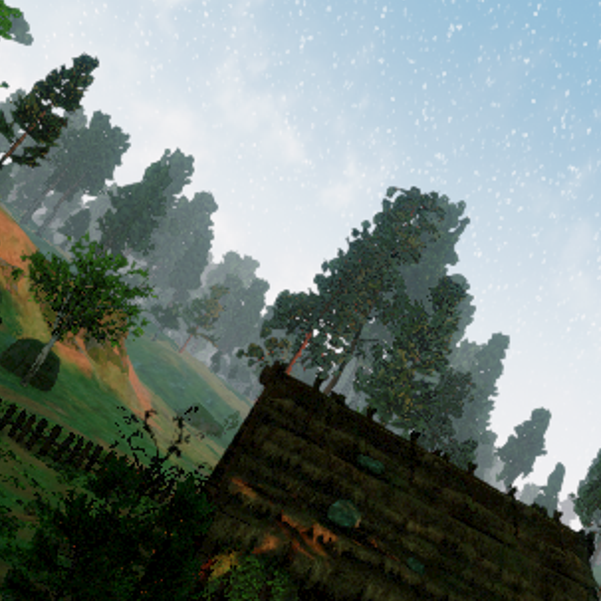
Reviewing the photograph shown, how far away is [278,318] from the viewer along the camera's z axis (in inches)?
2954

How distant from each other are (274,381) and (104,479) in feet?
28.7

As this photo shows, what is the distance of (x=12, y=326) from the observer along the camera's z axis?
176 feet

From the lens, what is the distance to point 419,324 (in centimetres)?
7233

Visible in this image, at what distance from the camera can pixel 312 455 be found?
1774 cm

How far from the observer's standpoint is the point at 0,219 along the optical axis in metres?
58.5

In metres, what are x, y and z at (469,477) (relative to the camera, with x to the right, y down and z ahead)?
(5.64, 5.92, 19.99)

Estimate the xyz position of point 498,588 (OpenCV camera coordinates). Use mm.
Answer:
(5633, 8186, 16676)

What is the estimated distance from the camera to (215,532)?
14.7m

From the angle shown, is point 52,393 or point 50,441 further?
point 52,393

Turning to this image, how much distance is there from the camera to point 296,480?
16628 millimetres

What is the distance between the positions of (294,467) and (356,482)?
6.38ft

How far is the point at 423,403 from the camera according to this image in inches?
2777

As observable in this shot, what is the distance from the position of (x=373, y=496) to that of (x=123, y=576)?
28.9ft

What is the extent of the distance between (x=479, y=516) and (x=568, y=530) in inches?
155

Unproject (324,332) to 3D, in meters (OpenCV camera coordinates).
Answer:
(3.16, 3.98, 72.15)

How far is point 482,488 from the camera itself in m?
19.9

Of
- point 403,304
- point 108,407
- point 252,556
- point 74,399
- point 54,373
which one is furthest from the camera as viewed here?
point 403,304

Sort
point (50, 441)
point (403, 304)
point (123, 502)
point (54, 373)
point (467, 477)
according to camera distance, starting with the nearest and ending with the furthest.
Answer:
1. point (123, 502)
2. point (467, 477)
3. point (50, 441)
4. point (54, 373)
5. point (403, 304)

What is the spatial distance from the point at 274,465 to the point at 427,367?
5666 cm

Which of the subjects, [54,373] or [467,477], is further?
[54,373]

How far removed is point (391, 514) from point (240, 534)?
4635mm

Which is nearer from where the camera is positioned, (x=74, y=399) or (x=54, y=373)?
(x=54, y=373)
